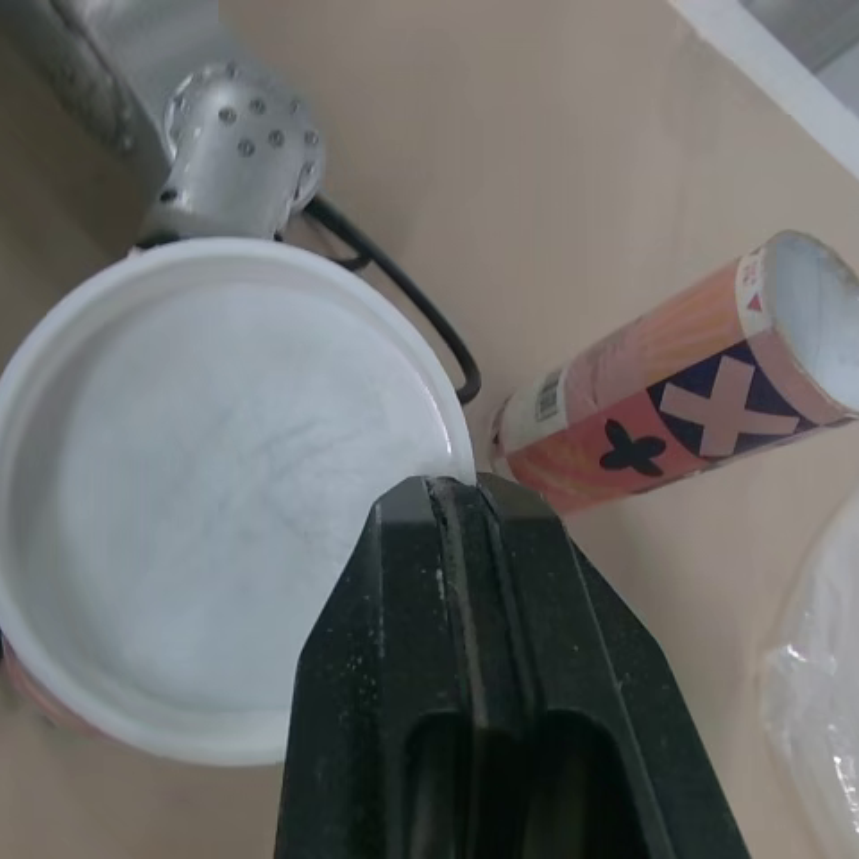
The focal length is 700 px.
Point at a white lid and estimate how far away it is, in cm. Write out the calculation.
Location: (197, 430)
Edge pixels: (54, 691), (344, 271)
Apparent size = sqrt((344 - 54)^2 + (691 - 271)^2) = 510 px
Real size ≈ 6.6 cm
Depth = focal length * real size / apparent size = 700 * 6.6 / 510 = 9.1 cm
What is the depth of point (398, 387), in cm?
10.3
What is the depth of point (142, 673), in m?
0.093
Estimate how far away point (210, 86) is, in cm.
22.9
